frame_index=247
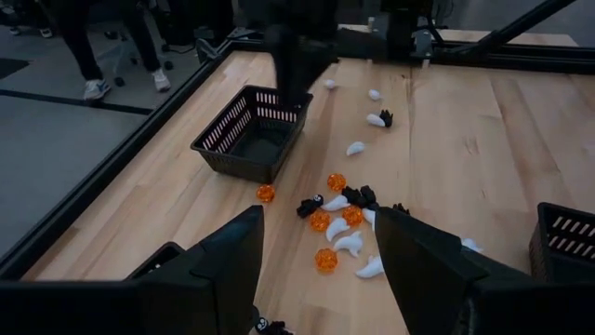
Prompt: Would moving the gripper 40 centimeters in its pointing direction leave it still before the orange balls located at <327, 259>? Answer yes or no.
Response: no

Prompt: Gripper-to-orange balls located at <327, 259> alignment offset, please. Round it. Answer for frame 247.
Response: right: 2 centimeters, then down: 14 centimeters

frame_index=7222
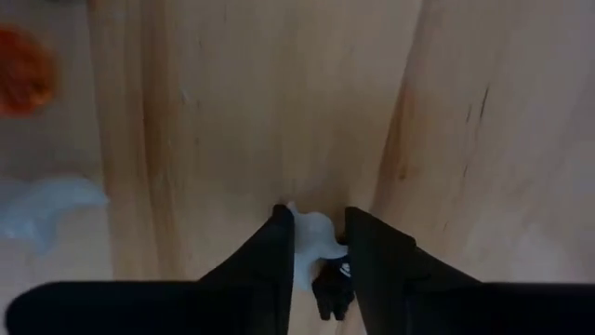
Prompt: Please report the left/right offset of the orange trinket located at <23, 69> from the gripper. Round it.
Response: left: 8 centimeters

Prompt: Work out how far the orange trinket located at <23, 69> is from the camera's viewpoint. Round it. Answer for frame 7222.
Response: 8 centimeters

